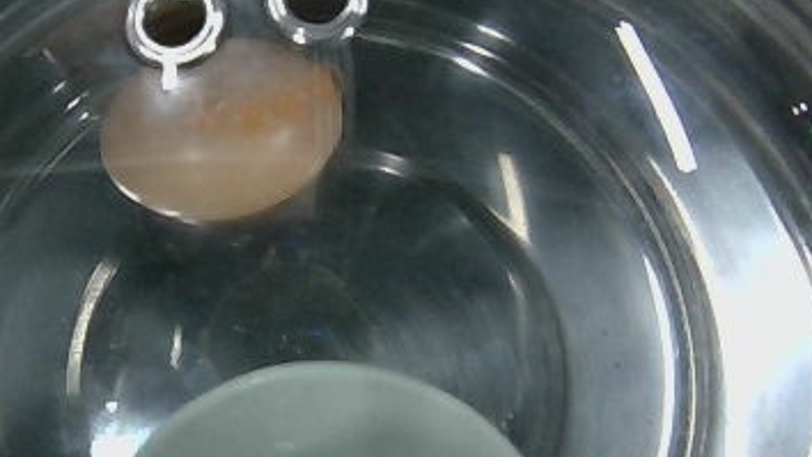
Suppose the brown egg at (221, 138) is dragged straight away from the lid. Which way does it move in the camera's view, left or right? left
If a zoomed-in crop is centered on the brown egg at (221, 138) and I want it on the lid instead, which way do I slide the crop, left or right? right
